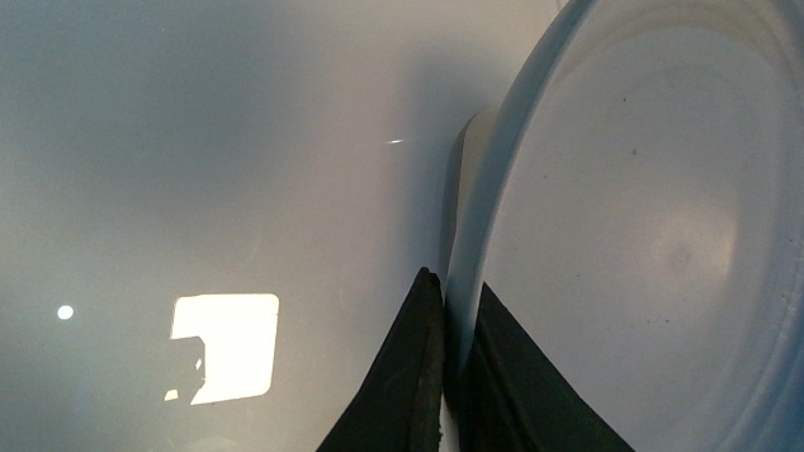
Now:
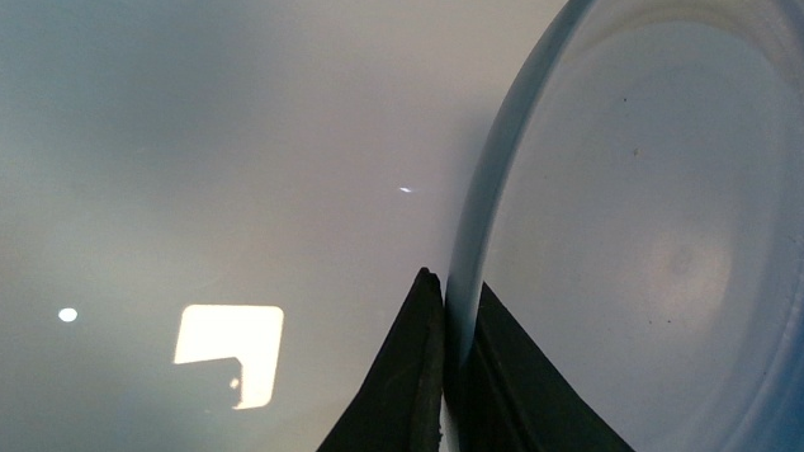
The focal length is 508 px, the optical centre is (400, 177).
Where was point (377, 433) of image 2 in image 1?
on the gripper
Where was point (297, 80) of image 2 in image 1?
[211, 4]
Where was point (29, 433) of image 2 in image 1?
out of view
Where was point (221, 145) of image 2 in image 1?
[116, 75]
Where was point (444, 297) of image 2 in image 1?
on the gripper
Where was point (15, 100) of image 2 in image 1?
out of view
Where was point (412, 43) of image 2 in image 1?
out of view
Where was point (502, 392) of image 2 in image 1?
on the gripper
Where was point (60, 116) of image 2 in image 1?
out of view
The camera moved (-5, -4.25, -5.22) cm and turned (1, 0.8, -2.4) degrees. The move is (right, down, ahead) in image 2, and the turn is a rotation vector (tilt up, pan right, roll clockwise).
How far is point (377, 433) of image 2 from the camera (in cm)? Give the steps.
In image 1: it moves with the camera, so can't triangulate
Depth by eye ≈ 6.2 cm
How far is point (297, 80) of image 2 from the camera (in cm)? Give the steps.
In image 1: (211, 4)
Lens distortion: small
Corrected for the turn = (211, 4) rotated by (-1, -0.8, 2.4) degrees = (211, 5)
Parallax in x = 211 - 297 = -86 px
Pixels from centre = 211 - 400 = -189 px
Depth = (focal length * move right - pixels from centre * move ahead) / parallax = (508 * (-5) - (-189) * (-5.22)) / (-86) = (-2540 - 986.58) / (-86) = -3526.58 / (-86) = 41.0 cm
